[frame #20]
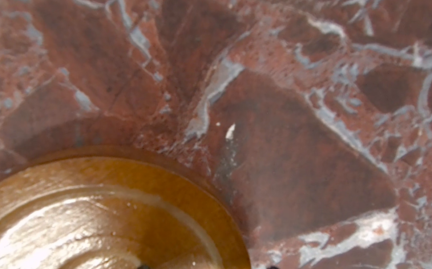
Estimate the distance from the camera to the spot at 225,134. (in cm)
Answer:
9.1 centimetres
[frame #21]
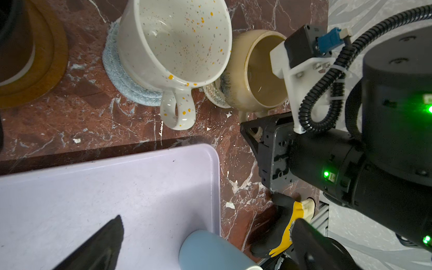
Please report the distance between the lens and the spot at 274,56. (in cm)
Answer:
19.0 centimetres
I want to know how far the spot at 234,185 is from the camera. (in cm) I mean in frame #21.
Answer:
33.6 centimetres
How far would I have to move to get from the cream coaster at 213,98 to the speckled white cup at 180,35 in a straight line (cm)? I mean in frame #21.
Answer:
9.9 centimetres
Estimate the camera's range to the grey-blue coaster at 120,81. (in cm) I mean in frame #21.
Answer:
19.1 centimetres
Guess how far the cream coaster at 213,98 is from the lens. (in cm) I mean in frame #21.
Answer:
27.9 centimetres
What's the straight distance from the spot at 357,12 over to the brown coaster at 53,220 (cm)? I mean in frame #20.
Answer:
12.3 centimetres
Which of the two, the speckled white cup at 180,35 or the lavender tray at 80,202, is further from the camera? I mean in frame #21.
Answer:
the speckled white cup
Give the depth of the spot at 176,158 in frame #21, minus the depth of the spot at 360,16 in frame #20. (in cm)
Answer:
15.8 centimetres
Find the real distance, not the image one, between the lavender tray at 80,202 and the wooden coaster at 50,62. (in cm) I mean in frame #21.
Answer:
13.3 centimetres
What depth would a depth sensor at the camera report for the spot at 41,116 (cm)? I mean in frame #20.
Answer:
7.6 centimetres
